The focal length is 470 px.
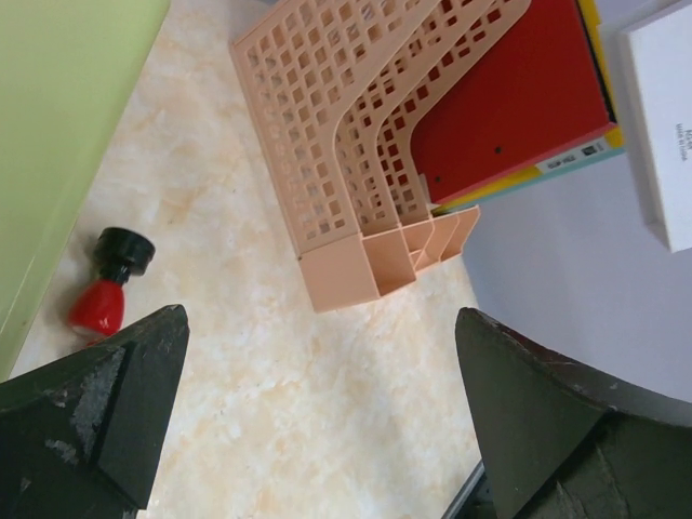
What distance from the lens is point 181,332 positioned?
0.142 m

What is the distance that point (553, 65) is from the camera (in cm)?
48.0

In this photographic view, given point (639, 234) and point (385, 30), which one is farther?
point (639, 234)

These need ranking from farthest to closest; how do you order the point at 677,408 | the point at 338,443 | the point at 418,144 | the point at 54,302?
the point at 418,144
the point at 338,443
the point at 54,302
the point at 677,408

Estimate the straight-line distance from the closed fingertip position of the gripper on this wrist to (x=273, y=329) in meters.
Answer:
0.329

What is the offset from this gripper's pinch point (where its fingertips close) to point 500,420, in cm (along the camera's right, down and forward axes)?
(4.6, 1.9, -3.5)

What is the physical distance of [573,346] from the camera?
2.739ft

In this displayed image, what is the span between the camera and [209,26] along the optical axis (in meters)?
0.504

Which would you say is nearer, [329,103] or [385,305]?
[329,103]

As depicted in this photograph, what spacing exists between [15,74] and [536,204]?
0.794 m

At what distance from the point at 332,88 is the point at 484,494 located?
1.918 feet

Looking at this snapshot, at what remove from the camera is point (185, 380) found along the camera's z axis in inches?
14.94

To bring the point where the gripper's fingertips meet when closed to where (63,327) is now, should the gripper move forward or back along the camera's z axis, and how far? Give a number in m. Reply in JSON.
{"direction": "forward", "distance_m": 0.168}

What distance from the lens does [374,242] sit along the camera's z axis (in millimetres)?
522

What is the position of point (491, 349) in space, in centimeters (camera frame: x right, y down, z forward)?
(3.6, 2.3, 11.9)

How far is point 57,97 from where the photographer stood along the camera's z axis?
0.563 ft

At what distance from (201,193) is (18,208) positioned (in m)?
0.293

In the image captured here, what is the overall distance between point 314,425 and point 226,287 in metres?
0.170

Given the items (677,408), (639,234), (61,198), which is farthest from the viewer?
(639,234)

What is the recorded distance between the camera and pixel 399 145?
1.976ft

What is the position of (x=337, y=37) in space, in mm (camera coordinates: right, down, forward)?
(-8, -217, 454)

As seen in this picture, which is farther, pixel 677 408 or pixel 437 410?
pixel 437 410

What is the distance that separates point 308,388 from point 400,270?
6.42 inches

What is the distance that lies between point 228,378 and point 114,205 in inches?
6.99

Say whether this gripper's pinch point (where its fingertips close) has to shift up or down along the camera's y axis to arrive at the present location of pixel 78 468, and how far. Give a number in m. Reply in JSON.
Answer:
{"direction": "down", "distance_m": 0.019}

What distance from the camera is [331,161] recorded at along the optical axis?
1.550 feet

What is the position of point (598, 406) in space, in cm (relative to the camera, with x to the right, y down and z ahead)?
(4.0, 2.3, 7.6)
